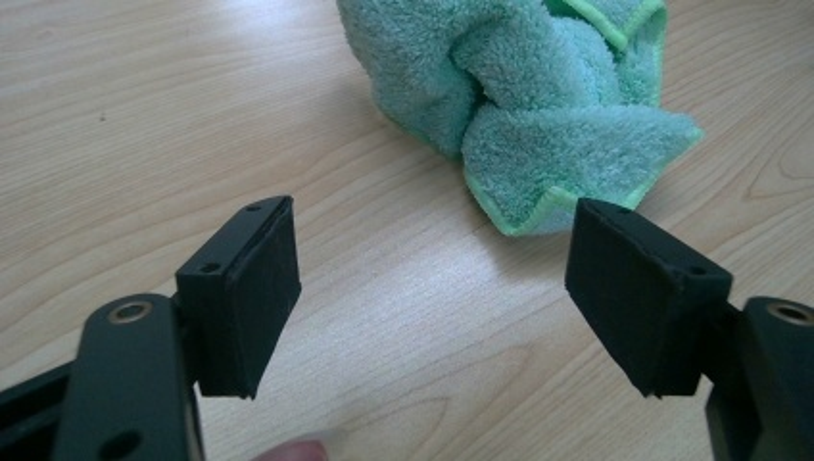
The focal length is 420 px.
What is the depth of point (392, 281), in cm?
17.5
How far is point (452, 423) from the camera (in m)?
0.148
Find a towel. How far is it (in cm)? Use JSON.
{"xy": [536, 106], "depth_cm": 16.1}
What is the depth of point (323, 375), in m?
0.155
